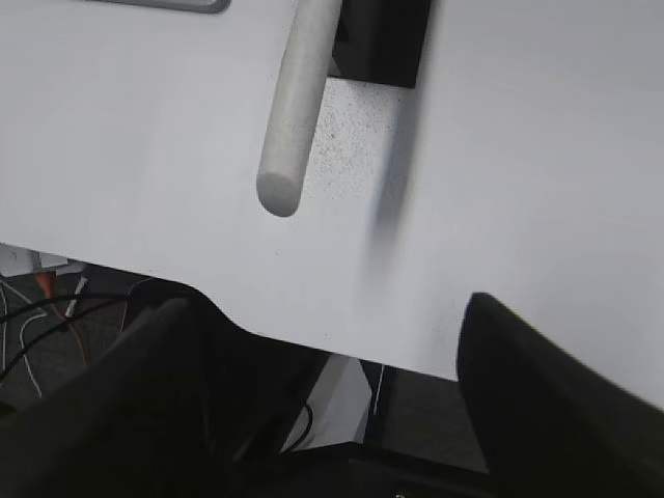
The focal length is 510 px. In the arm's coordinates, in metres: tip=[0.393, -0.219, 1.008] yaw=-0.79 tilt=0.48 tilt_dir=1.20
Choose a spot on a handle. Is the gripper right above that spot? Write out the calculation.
Handle: at (303, 77)
Where the gripper would land: (393, 271)
Offset right in the picture ≈ -0.024 m
Offset up in the picture ≈ 0.086 m
Picture right, in the arm's axes = (cos(yaw), sin(yaw)) = (cos(-0.79), sin(-0.79)) = (0.704, -0.710)
Picture up, in the arm's axes = (-sin(yaw), cos(yaw)) = (0.710, 0.704)
Move = offset right × picture right + offset up × picture up = -0.024 × (0.704, -0.710) + 0.086 × (0.710, 0.704) = (0.044, 0.078) m
Target = tip + move = (0.393, -0.219) + (0.044, 0.078) = (0.437, -0.141) m
Distance to move = √(0.044² + 0.078²) = 0.090 m
Lined up (within 0.02 m)? 0.090 ≥ 0.02, so no
